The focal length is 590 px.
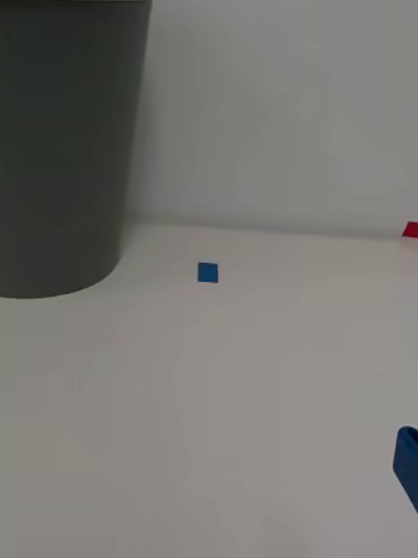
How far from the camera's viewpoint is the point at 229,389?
0.40 metres

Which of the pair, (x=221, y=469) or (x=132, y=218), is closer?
(x=221, y=469)

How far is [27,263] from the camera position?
1.486 feet

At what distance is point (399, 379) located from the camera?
431mm

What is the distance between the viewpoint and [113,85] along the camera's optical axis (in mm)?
410

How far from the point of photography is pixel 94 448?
0.34 m

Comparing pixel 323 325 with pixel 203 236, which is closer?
pixel 323 325

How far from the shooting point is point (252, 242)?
61.2 centimetres

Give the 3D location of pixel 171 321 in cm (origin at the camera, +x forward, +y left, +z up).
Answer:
(46.3, 3.0, -3.4)

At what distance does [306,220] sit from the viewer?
643mm

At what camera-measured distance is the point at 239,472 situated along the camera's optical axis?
334 mm

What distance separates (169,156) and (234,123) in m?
0.07

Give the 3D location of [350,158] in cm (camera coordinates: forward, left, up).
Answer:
(61.0, -14.5, 12.4)

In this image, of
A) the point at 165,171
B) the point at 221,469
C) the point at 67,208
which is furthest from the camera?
the point at 165,171

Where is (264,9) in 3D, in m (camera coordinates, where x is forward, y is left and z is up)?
(0.535, -0.050, 0.245)

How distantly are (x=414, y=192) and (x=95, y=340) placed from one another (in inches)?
15.30

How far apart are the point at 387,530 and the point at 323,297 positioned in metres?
0.24

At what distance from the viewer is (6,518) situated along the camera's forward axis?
28.8 centimetres

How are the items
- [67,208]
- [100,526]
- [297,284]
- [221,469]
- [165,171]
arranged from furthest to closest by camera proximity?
[165,171]
[297,284]
[67,208]
[221,469]
[100,526]

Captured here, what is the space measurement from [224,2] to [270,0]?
42 millimetres

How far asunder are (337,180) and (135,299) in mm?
266

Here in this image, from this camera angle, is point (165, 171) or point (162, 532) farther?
point (165, 171)

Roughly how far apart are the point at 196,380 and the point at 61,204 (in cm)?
16.6
